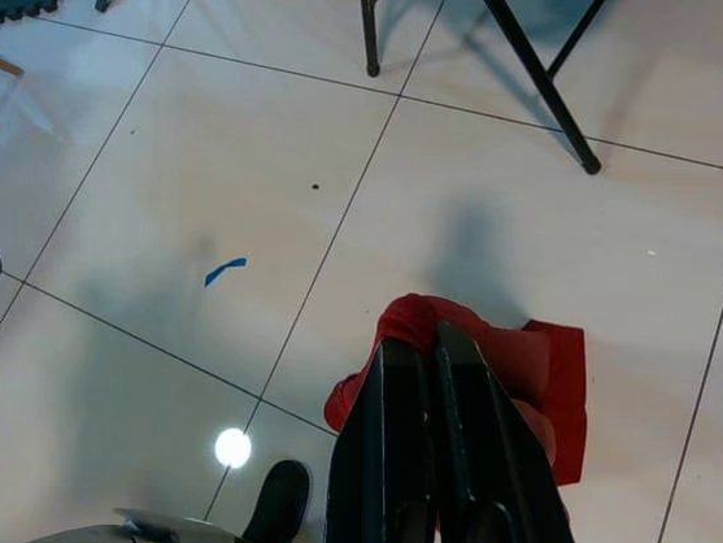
From the viewpoint of this photo, the spot at pixel (701,469) is 61.4 cm away.
The z-distance from the camera to the spot at pixel (88,433) is 88.2 cm.
Looking through the camera, the spot at pixel (235,435) is about 80.4 cm away.
Of the spot at pixel (501,134) and the spot at pixel (252,538), the lower depth value goes to the spot at pixel (252,538).
In this image, the depth of the spot at pixel (593,253) is roughly 72.5 cm.
Straight-line distance, the spot at pixel (501,134) to the spot at pixel (88,433): 83.7 cm.
Looking through the camera, the spot at pixel (486,199) is about 79.9 cm away.
